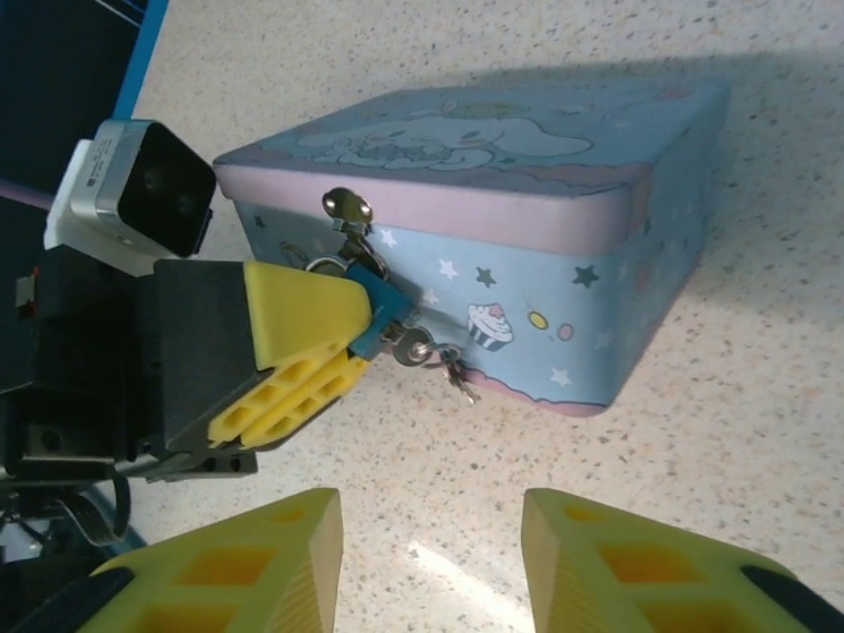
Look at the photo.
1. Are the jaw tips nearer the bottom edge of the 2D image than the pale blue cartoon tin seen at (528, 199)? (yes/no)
Yes.
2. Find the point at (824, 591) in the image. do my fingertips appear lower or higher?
Higher.
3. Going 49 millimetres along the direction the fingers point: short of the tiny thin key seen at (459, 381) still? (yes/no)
Yes.
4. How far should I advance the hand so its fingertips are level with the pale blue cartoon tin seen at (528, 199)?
2.4 inches.
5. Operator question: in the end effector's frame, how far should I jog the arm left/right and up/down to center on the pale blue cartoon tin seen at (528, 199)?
Right by 1.0 inches, up by 1.7 inches.
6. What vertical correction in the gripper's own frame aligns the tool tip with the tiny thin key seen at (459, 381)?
Down by 1.3 inches.
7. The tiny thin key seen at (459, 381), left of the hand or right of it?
Right.
